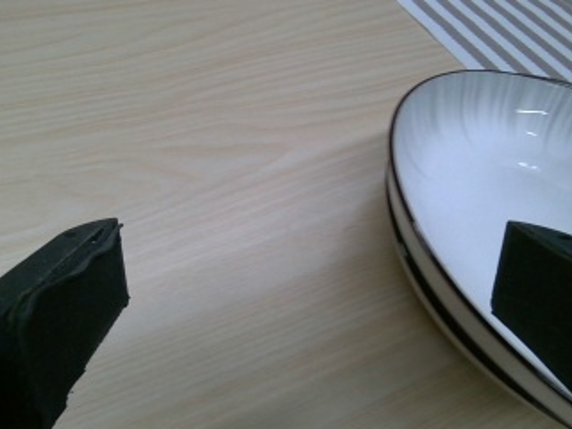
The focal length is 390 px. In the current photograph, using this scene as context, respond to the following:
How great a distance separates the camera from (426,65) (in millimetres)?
281

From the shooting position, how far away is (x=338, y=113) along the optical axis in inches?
9.49

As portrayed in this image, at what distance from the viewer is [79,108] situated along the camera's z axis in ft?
0.711

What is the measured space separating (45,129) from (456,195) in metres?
0.220

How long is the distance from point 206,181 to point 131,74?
97 millimetres

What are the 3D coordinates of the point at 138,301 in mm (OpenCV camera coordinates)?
(-62, 37, 161)

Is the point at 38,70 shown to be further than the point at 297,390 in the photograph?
Yes

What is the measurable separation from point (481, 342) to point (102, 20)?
294 millimetres

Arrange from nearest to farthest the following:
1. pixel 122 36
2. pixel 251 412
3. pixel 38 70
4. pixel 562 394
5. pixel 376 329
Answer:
1. pixel 562 394
2. pixel 251 412
3. pixel 376 329
4. pixel 38 70
5. pixel 122 36

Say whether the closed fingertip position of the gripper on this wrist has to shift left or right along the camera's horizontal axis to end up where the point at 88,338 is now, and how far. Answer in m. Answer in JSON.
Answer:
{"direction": "left", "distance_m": 0.042}

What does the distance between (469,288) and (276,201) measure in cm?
9.8

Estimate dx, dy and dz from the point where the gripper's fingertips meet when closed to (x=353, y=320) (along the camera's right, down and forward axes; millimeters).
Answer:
(23, 39, 55)

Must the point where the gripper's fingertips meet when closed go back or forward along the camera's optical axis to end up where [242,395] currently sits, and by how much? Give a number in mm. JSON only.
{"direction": "forward", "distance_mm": 33}

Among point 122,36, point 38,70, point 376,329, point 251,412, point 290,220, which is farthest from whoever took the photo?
point 122,36

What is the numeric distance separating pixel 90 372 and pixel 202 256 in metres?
0.064

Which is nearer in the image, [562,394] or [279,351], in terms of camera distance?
[562,394]

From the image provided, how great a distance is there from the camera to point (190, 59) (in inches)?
9.94

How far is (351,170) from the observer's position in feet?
0.710

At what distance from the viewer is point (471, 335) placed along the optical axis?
0.126 metres

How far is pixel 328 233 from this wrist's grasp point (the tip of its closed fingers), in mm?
80

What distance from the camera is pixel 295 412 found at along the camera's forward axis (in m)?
0.147

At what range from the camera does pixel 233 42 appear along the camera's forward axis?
10.58 inches

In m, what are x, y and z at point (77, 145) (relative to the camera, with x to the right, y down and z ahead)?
(-0.111, -0.037, 0.202)

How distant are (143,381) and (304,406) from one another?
62 millimetres

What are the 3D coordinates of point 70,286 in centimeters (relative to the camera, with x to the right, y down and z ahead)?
(-3.6, 1.2, 6.4)

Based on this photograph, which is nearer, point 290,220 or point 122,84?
point 290,220

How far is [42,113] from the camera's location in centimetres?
21.2
